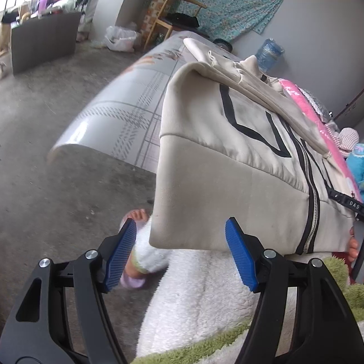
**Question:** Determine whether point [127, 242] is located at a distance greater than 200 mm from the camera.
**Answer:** No.

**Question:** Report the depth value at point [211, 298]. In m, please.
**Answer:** ~0.146 m.

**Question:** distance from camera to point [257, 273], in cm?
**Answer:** ~6.5 cm.

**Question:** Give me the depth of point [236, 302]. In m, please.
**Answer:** ~0.136 m.

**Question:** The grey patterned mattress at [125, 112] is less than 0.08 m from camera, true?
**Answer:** No.

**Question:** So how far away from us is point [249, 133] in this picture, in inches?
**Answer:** ~7.9 in.

